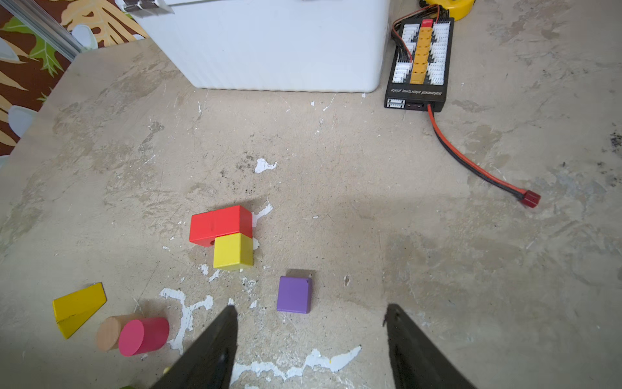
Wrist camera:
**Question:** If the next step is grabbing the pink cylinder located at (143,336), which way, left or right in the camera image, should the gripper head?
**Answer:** Left

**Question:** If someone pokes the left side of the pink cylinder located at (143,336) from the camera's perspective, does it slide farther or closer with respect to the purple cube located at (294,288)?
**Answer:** Closer

